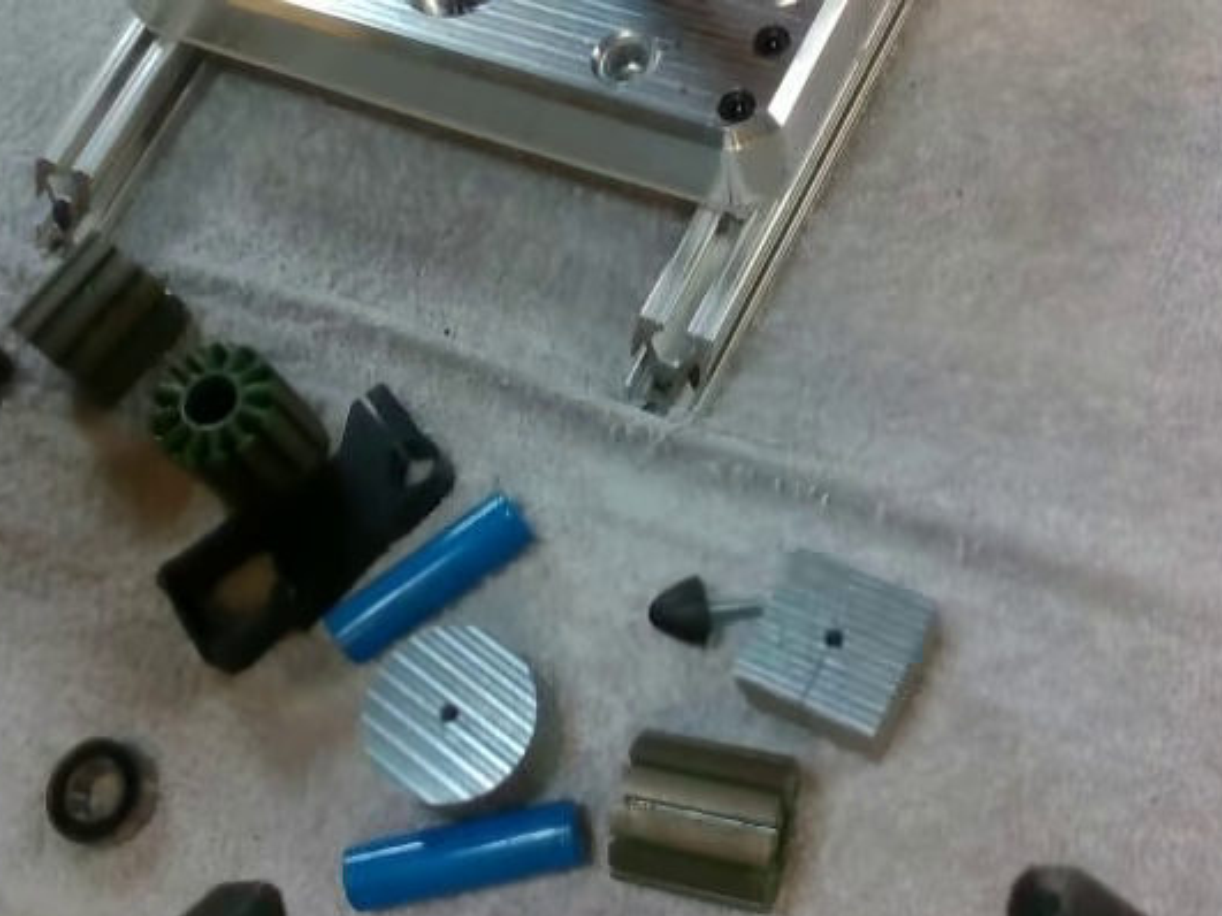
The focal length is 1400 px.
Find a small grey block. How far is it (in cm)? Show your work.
Position in the image: (838, 645)
Edges: (762, 617), (915, 685)
Apparent size = √((915 − 762)² + (685 − 617)²) = 167 px
True size ≈ 4.2 cm
Distance = focal length × true size ÷ apparent size = 1400 × 4.2 ÷ 167 = 35.2 cm
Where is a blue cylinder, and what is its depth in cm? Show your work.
Position in the image: (387, 873)
Edges: (343, 882), (584, 830)
Apparent size = √((584 − 343)² + (882 − 830)²) = 247 px
True size ≈ 6.6 cm
Distance = focal length × true size ÷ apparent size = 1400 × 6.6 ÷ 247 = 37.4 cm
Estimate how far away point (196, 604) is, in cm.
41.8
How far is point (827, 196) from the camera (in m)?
0.43
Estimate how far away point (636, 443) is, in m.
0.41
